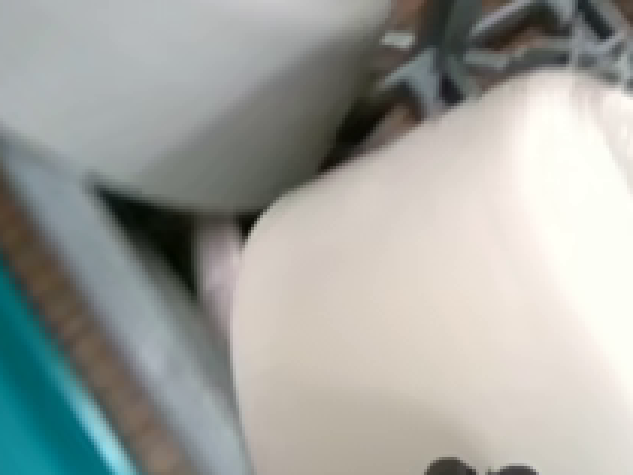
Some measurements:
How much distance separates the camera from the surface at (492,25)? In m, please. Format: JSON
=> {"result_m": 0.288}
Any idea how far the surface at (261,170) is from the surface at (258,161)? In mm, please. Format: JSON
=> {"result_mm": 4}
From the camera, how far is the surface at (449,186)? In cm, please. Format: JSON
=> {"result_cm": 12.8}
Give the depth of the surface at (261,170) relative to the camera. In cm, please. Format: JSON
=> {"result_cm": 20.4}
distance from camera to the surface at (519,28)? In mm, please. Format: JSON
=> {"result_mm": 294}
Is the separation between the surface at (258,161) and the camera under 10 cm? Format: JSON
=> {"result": false}
